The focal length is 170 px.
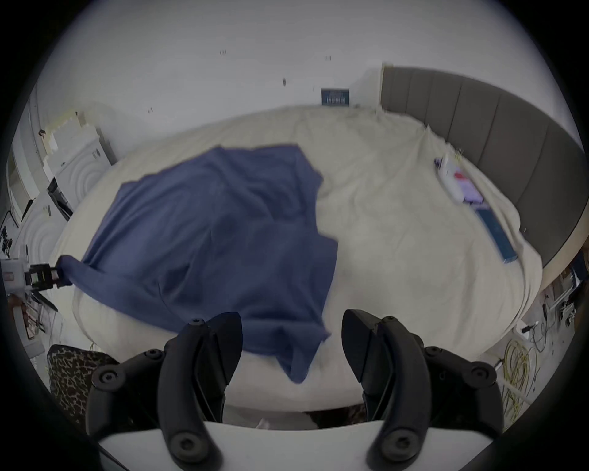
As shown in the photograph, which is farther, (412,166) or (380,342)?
(412,166)

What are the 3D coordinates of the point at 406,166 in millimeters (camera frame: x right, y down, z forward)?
(246, -154, 316)

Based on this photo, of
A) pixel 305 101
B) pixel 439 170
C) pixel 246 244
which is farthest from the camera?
pixel 305 101

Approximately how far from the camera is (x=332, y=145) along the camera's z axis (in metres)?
0.392

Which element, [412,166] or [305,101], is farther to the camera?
[305,101]

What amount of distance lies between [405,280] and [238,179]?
313mm

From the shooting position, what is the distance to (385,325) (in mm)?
71

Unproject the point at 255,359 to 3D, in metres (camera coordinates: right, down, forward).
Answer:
(-0.040, 0.125, 0.146)

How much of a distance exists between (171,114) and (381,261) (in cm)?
145.2

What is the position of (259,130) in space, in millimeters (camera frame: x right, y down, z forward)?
(-122, -358, 516)

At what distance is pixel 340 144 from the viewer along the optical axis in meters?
0.392

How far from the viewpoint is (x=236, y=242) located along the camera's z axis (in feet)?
0.721

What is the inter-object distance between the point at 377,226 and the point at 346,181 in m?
0.109

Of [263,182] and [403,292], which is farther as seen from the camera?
[263,182]

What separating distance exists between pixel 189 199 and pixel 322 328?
31.6 cm

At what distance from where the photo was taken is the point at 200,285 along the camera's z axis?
18.7 cm

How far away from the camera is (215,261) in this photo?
0.673 ft

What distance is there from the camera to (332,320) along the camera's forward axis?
167 millimetres

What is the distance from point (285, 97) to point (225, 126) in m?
0.502

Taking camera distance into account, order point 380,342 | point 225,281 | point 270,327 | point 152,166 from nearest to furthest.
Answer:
point 380,342 < point 270,327 < point 225,281 < point 152,166

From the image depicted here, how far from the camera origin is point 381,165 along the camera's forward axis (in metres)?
0.321

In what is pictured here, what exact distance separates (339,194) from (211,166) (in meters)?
0.283

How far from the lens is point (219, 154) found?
13.98 inches
